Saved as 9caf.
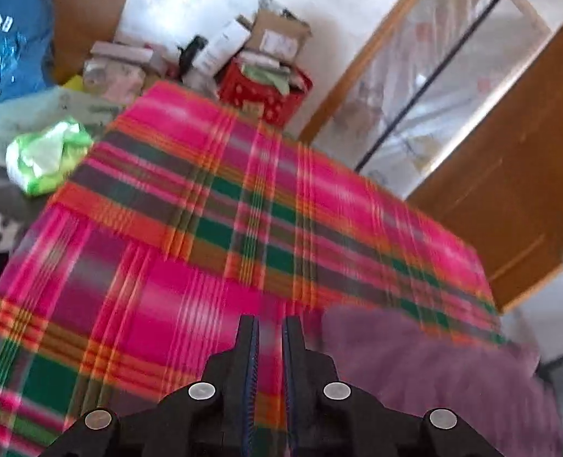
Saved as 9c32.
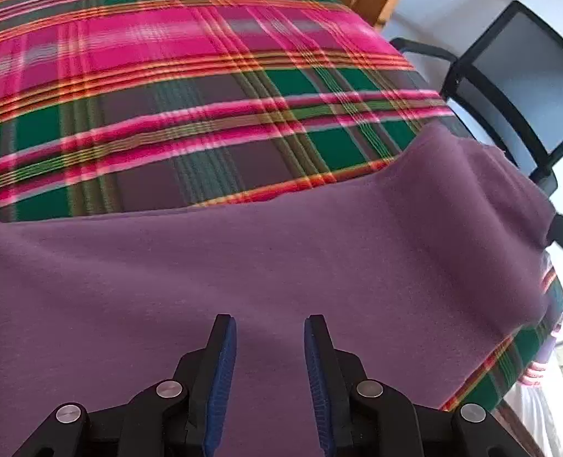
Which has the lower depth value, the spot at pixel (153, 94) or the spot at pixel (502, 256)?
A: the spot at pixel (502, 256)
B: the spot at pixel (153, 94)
A
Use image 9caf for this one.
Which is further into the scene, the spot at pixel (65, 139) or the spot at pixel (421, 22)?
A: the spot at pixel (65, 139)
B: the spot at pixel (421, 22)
B
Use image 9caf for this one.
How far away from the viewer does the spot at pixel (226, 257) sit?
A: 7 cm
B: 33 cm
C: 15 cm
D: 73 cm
B
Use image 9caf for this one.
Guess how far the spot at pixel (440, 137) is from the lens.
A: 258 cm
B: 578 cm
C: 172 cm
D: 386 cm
C
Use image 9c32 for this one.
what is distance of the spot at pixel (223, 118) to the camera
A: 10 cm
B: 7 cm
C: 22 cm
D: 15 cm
C
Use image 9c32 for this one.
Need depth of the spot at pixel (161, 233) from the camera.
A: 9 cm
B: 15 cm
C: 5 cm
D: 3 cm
B
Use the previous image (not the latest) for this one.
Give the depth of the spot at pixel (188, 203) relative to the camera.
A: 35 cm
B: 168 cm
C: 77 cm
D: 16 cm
A
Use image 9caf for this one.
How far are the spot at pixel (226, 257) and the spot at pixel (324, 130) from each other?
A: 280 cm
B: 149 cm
B
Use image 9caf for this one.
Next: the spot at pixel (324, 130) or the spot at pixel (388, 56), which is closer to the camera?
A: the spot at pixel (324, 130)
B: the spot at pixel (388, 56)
B
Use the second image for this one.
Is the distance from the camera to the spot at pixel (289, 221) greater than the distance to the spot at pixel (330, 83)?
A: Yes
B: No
B
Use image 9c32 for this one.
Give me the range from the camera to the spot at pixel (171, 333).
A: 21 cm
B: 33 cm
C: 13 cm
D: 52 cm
C
